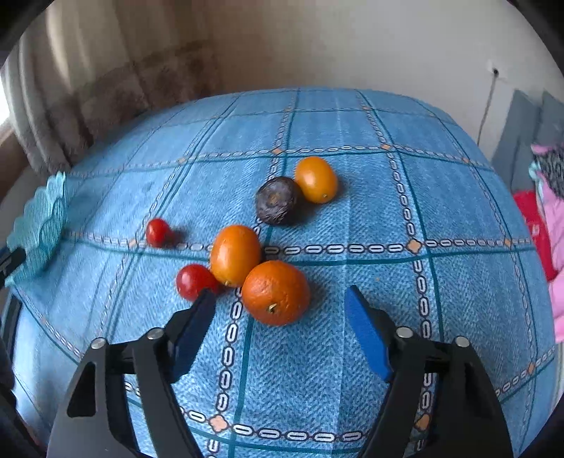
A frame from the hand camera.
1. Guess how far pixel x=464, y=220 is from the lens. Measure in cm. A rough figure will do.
15
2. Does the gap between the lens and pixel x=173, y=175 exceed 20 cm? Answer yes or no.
yes
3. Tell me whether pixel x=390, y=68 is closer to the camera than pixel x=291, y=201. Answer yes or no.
no
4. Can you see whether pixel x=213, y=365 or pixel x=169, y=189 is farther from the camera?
pixel x=169, y=189
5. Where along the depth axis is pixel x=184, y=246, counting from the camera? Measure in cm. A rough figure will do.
17
